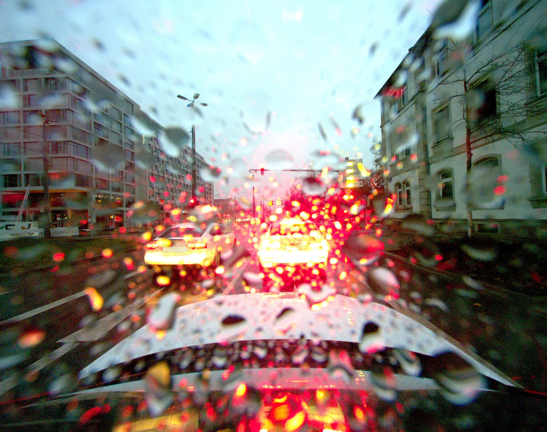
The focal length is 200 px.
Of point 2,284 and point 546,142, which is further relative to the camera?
point 546,142

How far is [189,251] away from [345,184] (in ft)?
45.5

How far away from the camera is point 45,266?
6.21 meters

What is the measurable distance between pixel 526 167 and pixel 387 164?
7627mm

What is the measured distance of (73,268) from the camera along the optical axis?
259 inches

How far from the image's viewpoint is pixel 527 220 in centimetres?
796

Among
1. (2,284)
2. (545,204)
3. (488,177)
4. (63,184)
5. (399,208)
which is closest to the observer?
(2,284)

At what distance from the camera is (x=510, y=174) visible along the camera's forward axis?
28.0 ft

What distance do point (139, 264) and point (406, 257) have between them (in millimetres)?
8081

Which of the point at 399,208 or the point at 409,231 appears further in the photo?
the point at 399,208

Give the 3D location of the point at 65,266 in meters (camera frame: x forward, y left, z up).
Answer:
(6.66, 6.88, -1.66)

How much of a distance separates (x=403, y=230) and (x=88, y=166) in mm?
58604

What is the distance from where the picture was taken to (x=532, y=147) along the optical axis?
25.3 ft

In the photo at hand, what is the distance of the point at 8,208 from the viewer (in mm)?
44724

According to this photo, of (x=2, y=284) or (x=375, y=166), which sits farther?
(x=375, y=166)

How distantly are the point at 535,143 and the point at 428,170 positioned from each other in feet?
17.5

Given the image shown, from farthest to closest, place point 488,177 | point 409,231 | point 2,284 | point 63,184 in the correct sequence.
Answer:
point 63,184 > point 409,231 > point 488,177 > point 2,284

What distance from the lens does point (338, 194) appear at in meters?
16.5

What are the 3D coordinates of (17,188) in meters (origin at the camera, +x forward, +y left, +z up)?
(39.97, 50.78, 5.15)

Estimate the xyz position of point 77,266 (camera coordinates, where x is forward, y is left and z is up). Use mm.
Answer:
(6998, 6835, -1740)

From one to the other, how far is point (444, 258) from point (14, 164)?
6738 centimetres

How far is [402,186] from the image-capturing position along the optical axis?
1576cm

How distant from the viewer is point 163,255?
5166 mm
